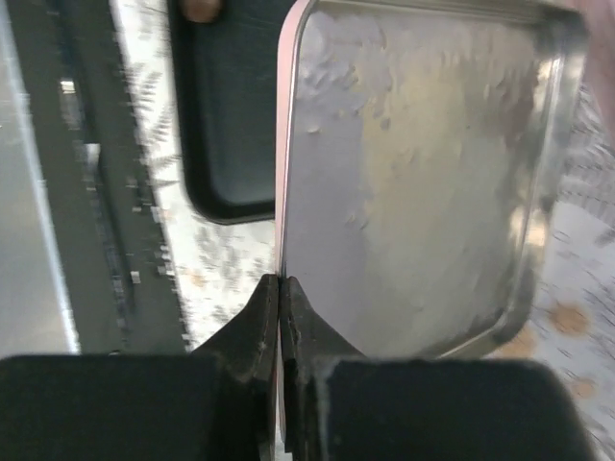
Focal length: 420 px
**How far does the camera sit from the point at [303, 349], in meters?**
0.082 meters.

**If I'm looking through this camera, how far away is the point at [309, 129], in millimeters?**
132 millimeters.

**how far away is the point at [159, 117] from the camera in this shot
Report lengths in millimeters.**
352 millimeters.

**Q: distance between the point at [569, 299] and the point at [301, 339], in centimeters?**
25.7 centimeters.

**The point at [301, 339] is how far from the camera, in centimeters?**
8.7 centimeters.

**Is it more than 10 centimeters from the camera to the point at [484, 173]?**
Yes.

